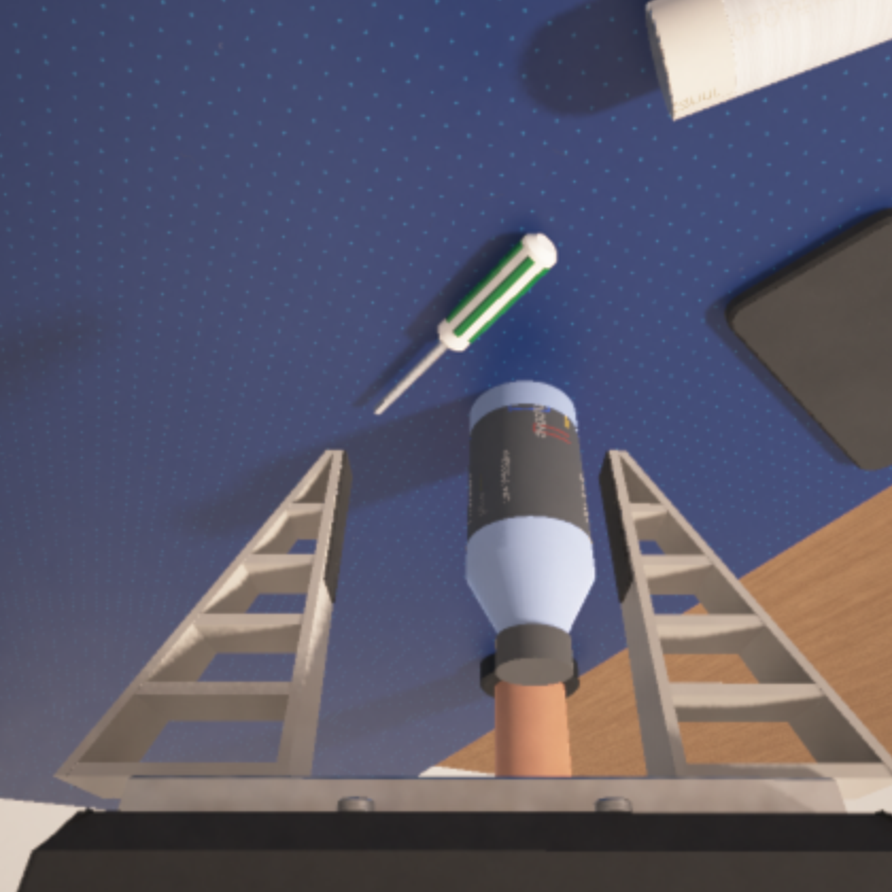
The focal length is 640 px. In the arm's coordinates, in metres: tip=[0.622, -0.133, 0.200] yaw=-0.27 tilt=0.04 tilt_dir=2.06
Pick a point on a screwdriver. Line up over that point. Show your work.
Screwdriver: at (485, 304)
Spot straight below the gripper: (480, 170)
Gap right in the picture ≈ 0.003 m
Gap up in the picture ≈ -0.050 m
Picture right, in the arm's axes = (cos(yaw), sin(yaw)) = (cos(-0.27), sin(-0.27)) = (0.964, -0.267)
Picture up, in the arm's axes = (-sin(yaw), cos(yaw)) = (0.267, 0.964)
Move = gap right × picture right + gap up × picture up = 0.003 × (0.964, -0.267) + (-0.050) × (0.267, 0.964) = (-0.010, -0.049) m
Target = tip + move = (0.622, -0.133) + (-0.010, -0.049) = (0.612, -0.182) m
Distance to move = √((-0.010)² + (-0.049)²) = 0.050 m
Already lined up (within 0.02 m)? 0.050 ≥ 0.02, so no
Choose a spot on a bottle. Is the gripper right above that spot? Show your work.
Bottle: at (527, 527)
Spot straight below the gripper: (480, 170)
Gap right in the picture ≈ 0.022 m
Gap up in the picture ≈ -0.110 m
Picture right, in the arm's axes = (cos(yaw), sin(yaw)) = (cos(-0.27), sin(-0.27)) = (0.964, -0.267)
Picture up, in the arm's axes = (-sin(yaw), cos(yaw)) = (0.267, 0.964)
Move = gap right × picture right + gap up × picture up = 0.022 × (0.964, -0.267) + (-0.110) × (0.267, 0.964) = (-0.008, -0.112) m
Target = tip + move = (0.622, -0.133) + (-0.008, -0.112) = (0.614, -0.245) m
Distance to move = √((-0.008)² + (-0.112)²) = 0.112 m
Lined up (within 0.02 m)? 0.112 ≥ 0.02, so no
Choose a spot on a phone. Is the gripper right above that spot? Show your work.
Phone: at (876, 342)
Spot straight below the gripper: (480, 170)
Gap right in the picture ≈ 0.175 m
Gap up in the picture ≈ -0.073 m
Picture right, in the arm's axes = (cos(yaw), sin(yaw)) = (cos(-0.27), sin(-0.27)) = (0.964, -0.267)
Picture up, in the arm's axes = (-sin(yaw), cos(yaw)) = (0.267, 0.964)
Move = gap right × picture right + gap up × picture up = 0.175 × (0.964, -0.267) + (-0.073) × (0.267, 0.964) = (0.149, -0.117) m
Target = tip + move = (0.622, -0.133) + (0.149, -0.117) = (0.771, -0.250) m
Distance to move = √(0.149² + (-0.117)²) = 0.189 m
Lined up (within 0.02 m)? 0.189 ≥ 0.02, so no
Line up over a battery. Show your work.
Battery: at (784, 9)
Spot straight below the gripper: (480, 170)
Gap right in the picture ≈ 0.078 m
Gap up in the picture ≈ 0.062 m
Picture right, in the arm's axes = (cos(yaw), sin(yaw)) = (cos(-0.27), sin(-0.27)) = (0.964, -0.267)
Picture up, in the arm's axes = (-sin(yaw), cos(yaw)) = (0.267, 0.964)
Move = gap right × picture right + gap up × picture up = 0.078 × (0.964, -0.267) + 0.062 × (0.267, 0.964) = (0.092, 0.039) m
Target = tip + move = (0.622, -0.133) + (0.092, 0.039) = (0.714, -0.094) m
Distance to move = √(0.092² + 0.039²) = 0.100 m
Already lined up (within 0.02 m)? 0.100 ≥ 0.02, so no
